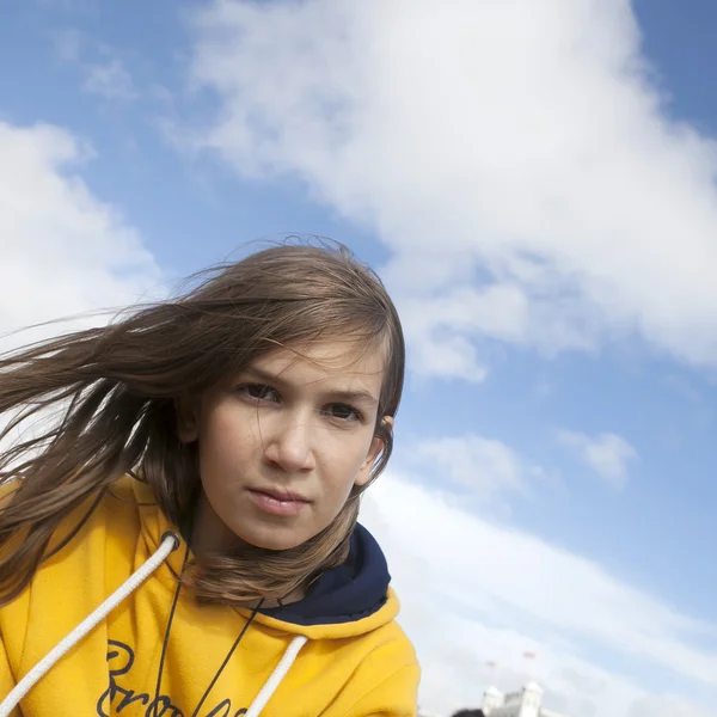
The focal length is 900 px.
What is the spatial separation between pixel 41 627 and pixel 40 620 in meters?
0.02

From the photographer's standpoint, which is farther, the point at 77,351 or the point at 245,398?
the point at 77,351

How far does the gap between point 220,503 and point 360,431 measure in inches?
14.6

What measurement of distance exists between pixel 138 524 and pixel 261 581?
0.40 m

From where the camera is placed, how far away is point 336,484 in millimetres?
2129

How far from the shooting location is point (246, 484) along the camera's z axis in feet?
6.77

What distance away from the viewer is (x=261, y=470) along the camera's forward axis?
2.04 meters

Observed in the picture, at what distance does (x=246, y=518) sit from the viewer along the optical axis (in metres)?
2.09

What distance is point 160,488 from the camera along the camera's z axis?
94.0 inches

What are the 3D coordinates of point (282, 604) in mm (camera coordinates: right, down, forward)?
(-190, 615, 2260)

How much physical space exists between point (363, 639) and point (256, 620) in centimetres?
28

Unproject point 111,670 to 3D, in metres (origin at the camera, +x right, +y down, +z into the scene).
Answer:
(-0.59, 0.75, 2.15)

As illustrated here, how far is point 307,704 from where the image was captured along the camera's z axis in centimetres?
214

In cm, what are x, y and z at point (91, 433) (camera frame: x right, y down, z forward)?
(-73, 20, 246)

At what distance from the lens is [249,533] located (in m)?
2.11

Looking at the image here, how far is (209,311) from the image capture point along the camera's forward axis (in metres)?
2.27

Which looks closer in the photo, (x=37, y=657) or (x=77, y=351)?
(x=37, y=657)

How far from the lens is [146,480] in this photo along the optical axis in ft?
8.02

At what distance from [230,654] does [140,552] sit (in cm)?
34

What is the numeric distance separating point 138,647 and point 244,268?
38.3 inches
